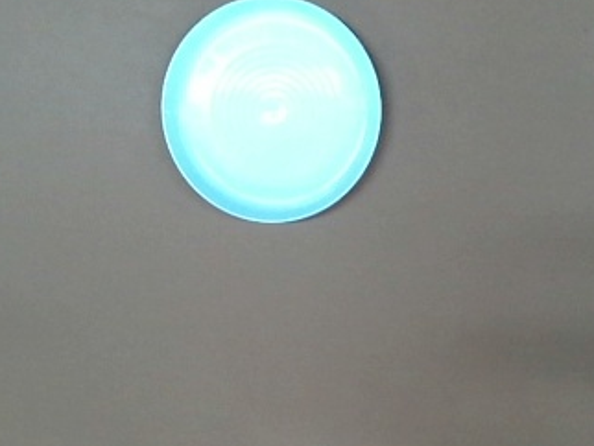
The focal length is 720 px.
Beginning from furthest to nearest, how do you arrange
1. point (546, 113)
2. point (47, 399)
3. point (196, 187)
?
1. point (47, 399)
2. point (196, 187)
3. point (546, 113)

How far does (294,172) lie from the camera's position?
620 millimetres

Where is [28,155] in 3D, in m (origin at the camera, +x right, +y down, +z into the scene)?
(-0.238, -0.059, 0.663)

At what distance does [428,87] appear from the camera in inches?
23.54

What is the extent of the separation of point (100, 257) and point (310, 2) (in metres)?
0.291

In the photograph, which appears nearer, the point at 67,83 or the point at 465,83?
the point at 465,83

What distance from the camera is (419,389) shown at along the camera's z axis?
0.630 meters

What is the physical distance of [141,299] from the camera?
662mm

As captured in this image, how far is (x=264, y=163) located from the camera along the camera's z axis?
62.3 centimetres

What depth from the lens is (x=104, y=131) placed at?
2.126 feet

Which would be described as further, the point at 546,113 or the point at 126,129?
the point at 126,129

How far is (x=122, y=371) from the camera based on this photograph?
26.54 inches

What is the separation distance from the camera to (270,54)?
608mm

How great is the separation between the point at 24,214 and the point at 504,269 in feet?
1.418

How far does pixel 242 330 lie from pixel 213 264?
0.066m

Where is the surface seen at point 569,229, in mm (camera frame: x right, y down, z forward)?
(231, 5, 592)

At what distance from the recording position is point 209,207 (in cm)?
64.1

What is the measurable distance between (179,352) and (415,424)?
0.226 m

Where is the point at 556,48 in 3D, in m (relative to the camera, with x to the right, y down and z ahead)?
(0.211, -0.142, 0.577)

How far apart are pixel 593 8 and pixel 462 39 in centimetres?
10.7

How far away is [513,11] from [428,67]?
0.080 metres

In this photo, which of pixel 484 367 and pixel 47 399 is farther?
pixel 47 399

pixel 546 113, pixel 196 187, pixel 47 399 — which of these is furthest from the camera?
pixel 47 399
